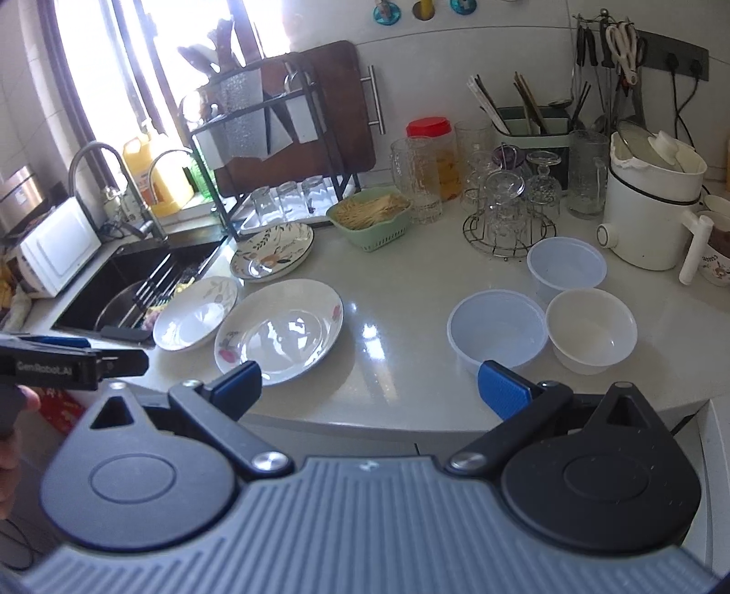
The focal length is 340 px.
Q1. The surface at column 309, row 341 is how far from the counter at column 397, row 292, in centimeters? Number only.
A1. 15.1

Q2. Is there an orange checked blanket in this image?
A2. No.

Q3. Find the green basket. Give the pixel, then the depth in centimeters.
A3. column 369, row 219, 57.3 cm

